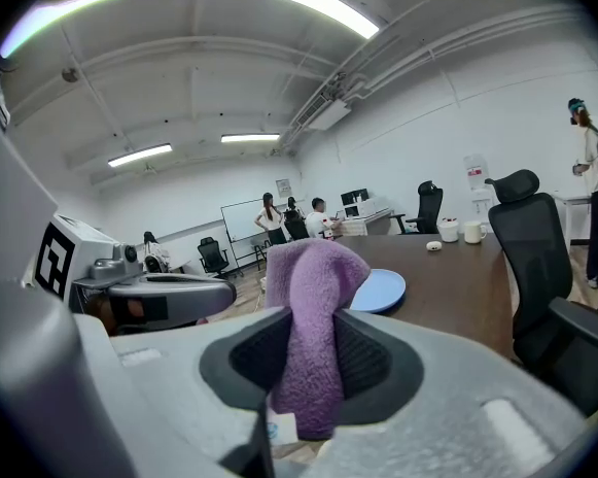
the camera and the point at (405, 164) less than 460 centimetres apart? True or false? true
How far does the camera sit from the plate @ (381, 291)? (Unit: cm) 50.7 centimetres
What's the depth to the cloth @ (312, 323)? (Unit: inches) 3.8 inches
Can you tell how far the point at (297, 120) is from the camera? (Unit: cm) 303.5 centimetres
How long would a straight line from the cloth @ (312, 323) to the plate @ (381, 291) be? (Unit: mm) 519 millimetres
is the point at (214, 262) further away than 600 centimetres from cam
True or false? false
